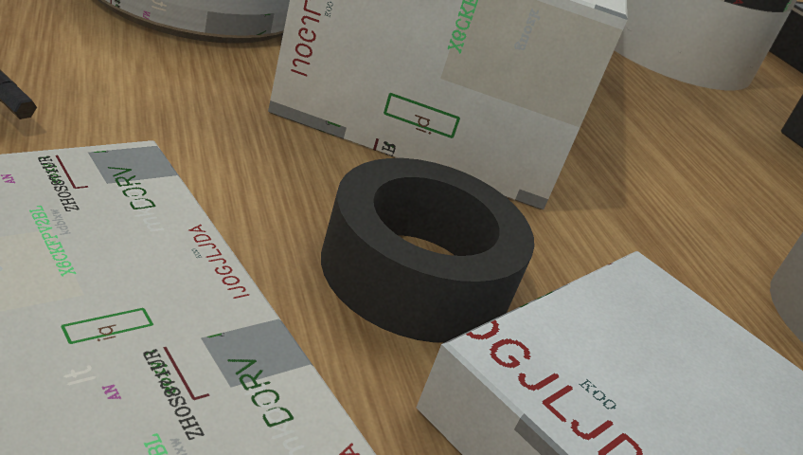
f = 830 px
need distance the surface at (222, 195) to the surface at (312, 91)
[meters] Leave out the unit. 0.052
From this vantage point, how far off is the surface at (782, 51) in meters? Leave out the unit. 0.461
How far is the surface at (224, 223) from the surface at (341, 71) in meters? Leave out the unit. 0.065
